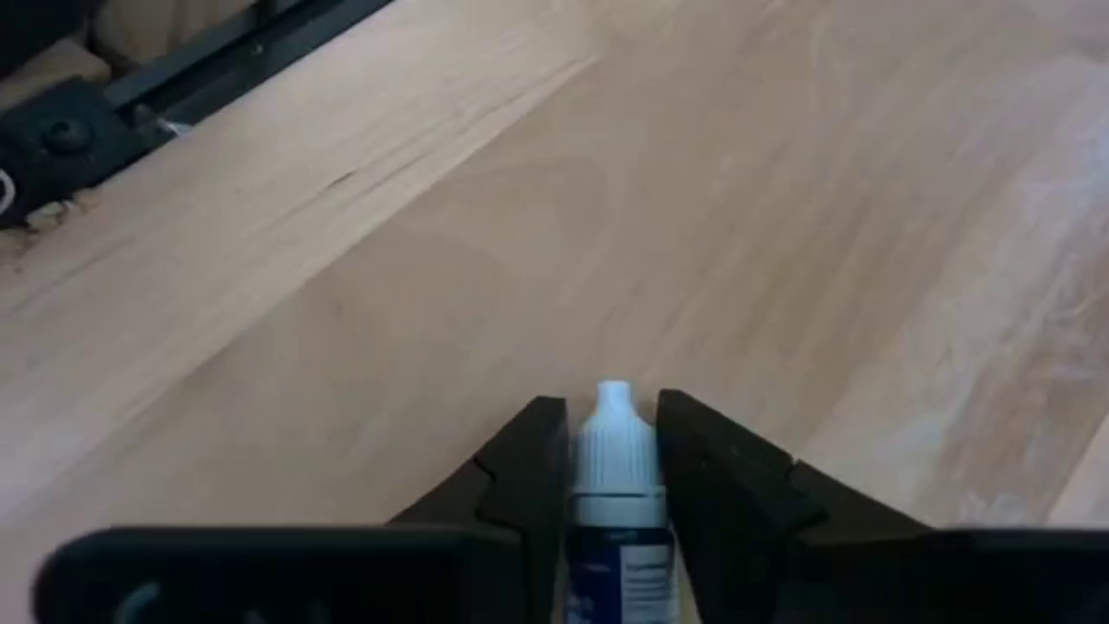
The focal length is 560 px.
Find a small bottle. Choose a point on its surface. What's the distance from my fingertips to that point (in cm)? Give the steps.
Where the fingertips would meet: pixel (611, 411), depth ~ 10.9 cm
Small bottle: pixel (621, 538), depth ~ 8.4 cm
Forward = object depth - fingertip depth = 8.4 - 10.9 = -2.5 cm
Right of the fingertips ~ -0.1 cm
Down from the fingertips ~ 1.5 cm
Straight-line distance = sqrt(forward**2 + right**2 + down**2) = sqrt((-2.5)**2 + (-0.1)**2 + 1.5**2) = 2.9 cm
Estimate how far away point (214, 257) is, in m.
0.09
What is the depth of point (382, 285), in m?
0.10
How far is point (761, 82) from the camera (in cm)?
11.3
